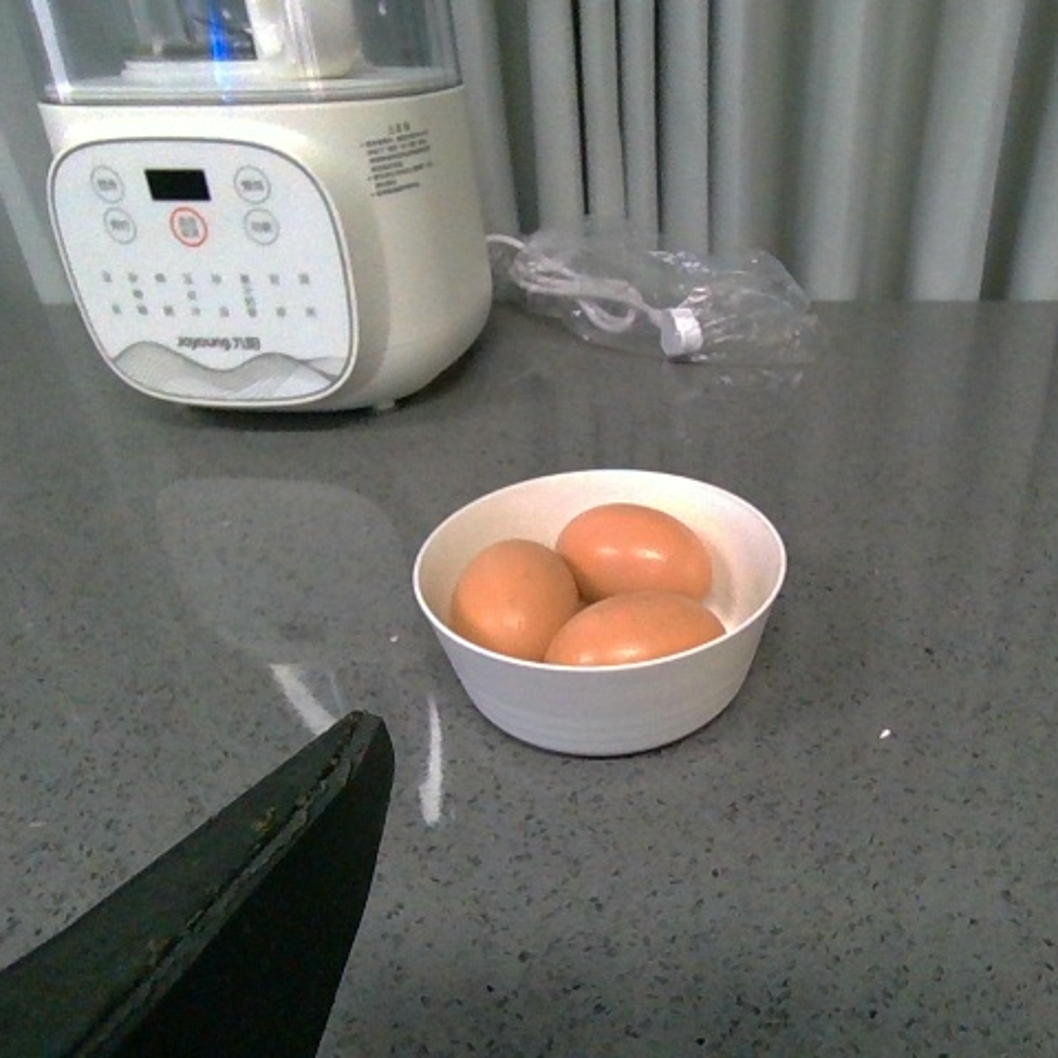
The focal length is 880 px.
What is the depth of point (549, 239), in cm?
66.3
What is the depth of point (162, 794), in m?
0.259
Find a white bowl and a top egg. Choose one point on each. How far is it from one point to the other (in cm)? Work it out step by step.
White bowl: pixel (611, 710), depth ≈ 24.8 cm
Top egg: pixel (622, 549), depth ≈ 29.9 cm
Gap across the image ≈ 4.5 cm
Depth gap = 29.9 - 24.8 = 5.1 cm
Distance = √(gap across the image² + depth gap²) = √(4.5² + 5.1²) = 6.8 cm
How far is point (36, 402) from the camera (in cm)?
53.8
